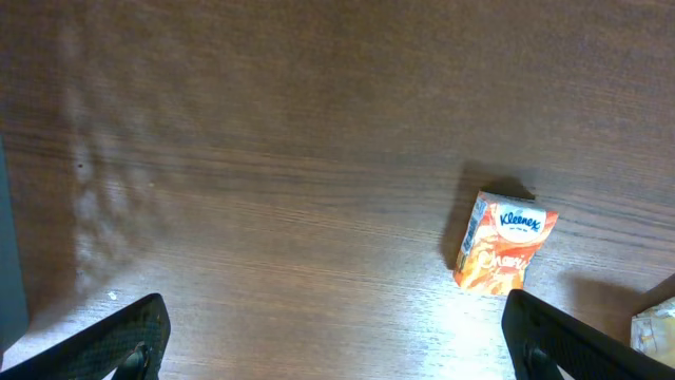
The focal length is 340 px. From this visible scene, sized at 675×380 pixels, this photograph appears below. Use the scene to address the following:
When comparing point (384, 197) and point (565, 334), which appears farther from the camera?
point (384, 197)

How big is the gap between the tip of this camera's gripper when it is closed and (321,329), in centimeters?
22.3

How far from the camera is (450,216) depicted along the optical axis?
26.7 cm

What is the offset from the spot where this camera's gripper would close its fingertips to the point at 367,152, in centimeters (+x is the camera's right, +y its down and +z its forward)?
(2.2, -6.1, 15.4)

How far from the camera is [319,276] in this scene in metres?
0.281

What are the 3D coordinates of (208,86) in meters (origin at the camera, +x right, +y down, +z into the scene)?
(-0.088, -0.071, 0.231)

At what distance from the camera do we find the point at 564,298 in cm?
29.4

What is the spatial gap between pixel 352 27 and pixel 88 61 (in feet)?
0.579

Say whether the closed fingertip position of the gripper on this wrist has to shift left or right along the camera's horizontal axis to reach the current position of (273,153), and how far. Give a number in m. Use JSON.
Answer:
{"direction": "left", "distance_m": 0.046}

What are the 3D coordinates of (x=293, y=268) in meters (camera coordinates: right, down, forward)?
(-0.037, 0.063, 0.278)

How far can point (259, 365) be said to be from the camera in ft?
1.021

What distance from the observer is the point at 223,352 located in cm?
30.4

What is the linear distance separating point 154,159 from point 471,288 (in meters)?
0.255

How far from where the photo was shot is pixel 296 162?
25.0cm

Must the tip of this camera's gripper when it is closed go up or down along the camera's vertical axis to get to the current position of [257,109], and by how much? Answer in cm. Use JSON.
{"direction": "up", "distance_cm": 9.0}

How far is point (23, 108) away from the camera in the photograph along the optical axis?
0.233 metres

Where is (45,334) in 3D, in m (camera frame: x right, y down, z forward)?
(-0.254, 0.124, 0.294)

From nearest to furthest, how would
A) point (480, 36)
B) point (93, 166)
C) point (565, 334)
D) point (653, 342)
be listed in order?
point (565, 334), point (480, 36), point (93, 166), point (653, 342)

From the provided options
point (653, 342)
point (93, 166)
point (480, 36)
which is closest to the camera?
point (480, 36)

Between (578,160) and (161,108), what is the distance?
305 mm

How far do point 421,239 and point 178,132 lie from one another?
19.8 cm

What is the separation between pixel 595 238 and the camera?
0.276 m

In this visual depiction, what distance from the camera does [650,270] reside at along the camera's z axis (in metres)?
0.287

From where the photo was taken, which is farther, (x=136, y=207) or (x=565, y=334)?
(x=136, y=207)

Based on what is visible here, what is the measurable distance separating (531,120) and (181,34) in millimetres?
247

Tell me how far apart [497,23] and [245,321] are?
0.298 m
